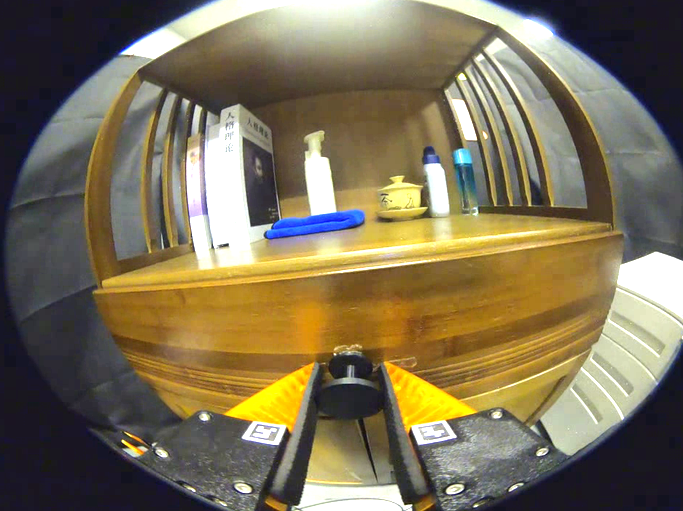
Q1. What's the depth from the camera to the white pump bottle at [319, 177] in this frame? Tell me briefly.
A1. Roughly 377 mm from the viewpoint.

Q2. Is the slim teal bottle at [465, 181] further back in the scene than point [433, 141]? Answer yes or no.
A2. No.

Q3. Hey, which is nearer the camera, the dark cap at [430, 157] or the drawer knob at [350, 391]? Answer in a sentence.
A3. The drawer knob is closest.

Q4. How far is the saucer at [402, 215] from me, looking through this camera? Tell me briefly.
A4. Approximately 372 mm.

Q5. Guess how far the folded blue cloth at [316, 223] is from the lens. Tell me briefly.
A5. Estimated at 349 mm.

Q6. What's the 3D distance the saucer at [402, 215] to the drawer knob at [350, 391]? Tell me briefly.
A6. About 323 mm, straight-line.

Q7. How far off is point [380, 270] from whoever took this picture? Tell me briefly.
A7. Depth: 136 mm.

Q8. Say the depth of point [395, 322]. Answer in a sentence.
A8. That's 138 mm.

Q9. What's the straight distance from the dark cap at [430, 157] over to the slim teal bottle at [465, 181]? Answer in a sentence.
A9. It comes to 89 mm.

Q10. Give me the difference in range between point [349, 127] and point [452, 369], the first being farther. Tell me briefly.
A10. Around 317 mm, I think.

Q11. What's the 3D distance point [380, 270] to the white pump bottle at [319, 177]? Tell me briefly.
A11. Around 295 mm, point to point.

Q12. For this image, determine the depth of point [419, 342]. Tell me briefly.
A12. Around 138 mm.

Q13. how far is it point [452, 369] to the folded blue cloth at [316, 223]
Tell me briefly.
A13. roughly 283 mm

